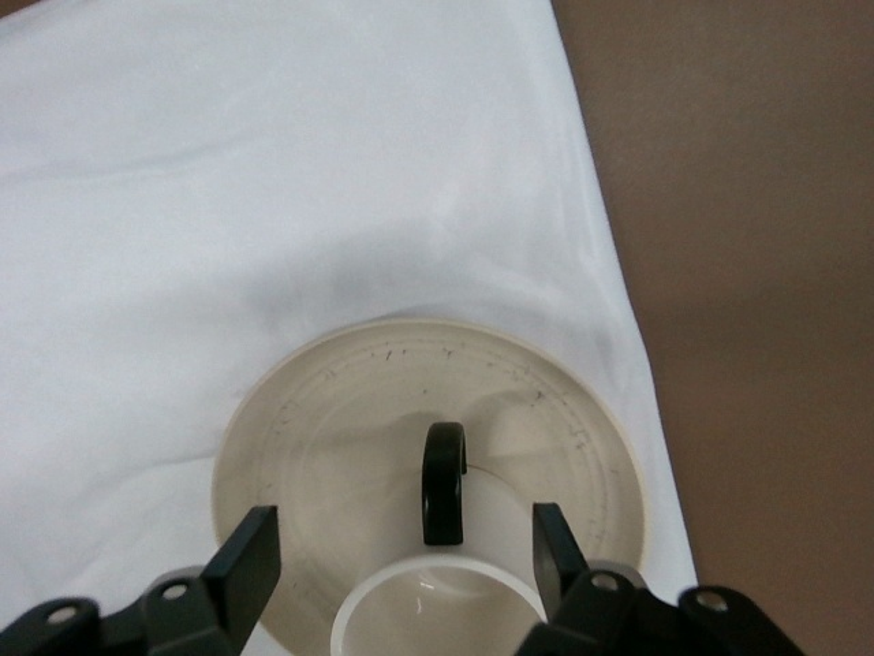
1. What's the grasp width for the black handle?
1.6 centimeters.
